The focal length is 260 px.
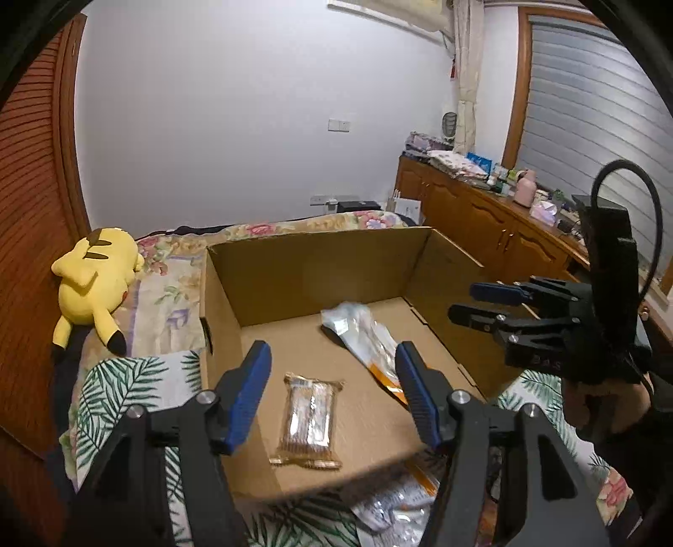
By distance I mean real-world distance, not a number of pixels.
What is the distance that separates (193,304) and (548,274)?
1.59 meters

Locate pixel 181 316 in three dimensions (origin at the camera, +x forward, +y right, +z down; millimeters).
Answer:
(666, -451, 110)

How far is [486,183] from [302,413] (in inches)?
71.79

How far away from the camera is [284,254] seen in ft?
0.96

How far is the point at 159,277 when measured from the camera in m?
0.77

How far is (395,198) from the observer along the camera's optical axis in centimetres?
201.2

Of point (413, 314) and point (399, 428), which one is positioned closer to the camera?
point (399, 428)

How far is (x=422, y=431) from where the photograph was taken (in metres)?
0.08

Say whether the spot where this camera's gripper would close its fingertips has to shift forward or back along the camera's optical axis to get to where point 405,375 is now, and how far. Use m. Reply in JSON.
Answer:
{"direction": "back", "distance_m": 0.027}

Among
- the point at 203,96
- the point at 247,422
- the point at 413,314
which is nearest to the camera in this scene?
the point at 247,422

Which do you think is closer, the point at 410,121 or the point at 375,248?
the point at 375,248

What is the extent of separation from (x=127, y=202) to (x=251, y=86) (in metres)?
1.18

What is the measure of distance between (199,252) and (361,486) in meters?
1.01

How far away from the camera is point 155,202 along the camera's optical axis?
57.85 inches

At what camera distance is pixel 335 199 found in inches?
81.96

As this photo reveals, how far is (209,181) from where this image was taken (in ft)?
5.16

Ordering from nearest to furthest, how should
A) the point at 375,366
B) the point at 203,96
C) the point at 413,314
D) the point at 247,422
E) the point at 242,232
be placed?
the point at 247,422 → the point at 375,366 → the point at 413,314 → the point at 242,232 → the point at 203,96

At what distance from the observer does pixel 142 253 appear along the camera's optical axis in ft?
2.73

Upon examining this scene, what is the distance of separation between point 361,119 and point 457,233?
3.671 ft

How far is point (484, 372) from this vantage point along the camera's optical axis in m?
0.27

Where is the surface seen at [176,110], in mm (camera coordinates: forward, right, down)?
(1154, -1013, -1085)

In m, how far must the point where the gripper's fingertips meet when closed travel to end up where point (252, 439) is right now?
0.14

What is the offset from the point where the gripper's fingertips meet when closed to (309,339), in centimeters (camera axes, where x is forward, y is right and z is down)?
(19.6, -3.2, 4.3)

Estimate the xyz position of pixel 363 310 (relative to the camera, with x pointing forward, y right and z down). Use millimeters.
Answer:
(366, 41, 44)

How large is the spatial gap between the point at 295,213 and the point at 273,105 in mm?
885

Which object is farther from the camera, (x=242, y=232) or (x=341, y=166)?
(x=341, y=166)

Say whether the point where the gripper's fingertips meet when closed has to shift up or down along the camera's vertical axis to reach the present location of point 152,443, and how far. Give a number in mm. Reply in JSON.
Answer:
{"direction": "down", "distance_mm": 19}
